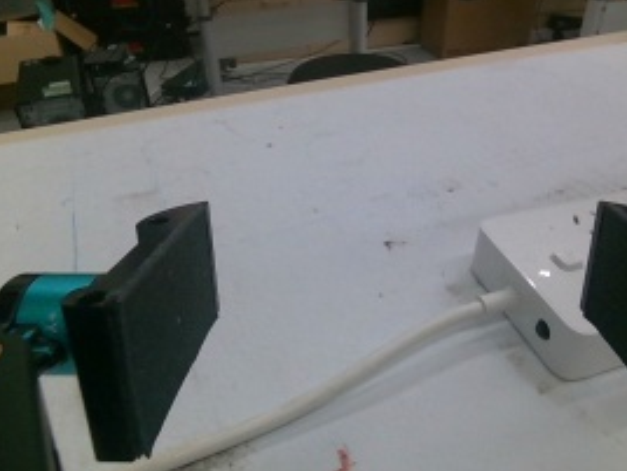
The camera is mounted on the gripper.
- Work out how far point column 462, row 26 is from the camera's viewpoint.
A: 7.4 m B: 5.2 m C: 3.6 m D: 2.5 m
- D
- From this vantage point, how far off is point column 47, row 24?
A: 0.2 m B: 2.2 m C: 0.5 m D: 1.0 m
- B
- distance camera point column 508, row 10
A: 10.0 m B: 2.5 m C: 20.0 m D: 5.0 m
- B
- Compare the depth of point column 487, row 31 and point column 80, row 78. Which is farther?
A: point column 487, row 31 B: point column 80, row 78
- A
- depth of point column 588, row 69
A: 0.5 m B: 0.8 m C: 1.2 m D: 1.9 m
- A
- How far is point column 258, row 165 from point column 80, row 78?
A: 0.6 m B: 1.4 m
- B
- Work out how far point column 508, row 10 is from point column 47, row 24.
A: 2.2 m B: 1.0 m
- A
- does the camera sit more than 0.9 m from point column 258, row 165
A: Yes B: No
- B
